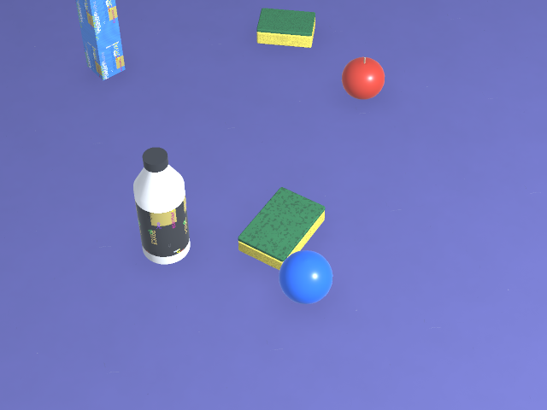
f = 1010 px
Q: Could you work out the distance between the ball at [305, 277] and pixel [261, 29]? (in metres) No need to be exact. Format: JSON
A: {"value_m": 0.5}
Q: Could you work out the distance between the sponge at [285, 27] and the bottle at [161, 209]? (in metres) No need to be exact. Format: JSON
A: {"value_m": 0.5}
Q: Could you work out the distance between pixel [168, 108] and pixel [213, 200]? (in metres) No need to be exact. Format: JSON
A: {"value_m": 0.2}
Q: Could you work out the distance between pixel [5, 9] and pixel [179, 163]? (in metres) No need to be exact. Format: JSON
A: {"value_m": 0.5}
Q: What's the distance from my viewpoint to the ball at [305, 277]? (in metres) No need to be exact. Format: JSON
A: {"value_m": 1.2}
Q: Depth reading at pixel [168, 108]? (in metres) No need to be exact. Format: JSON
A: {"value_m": 1.5}
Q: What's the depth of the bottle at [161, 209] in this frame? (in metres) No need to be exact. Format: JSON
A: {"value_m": 1.2}
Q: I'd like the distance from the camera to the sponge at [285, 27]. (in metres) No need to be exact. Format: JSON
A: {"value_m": 1.6}
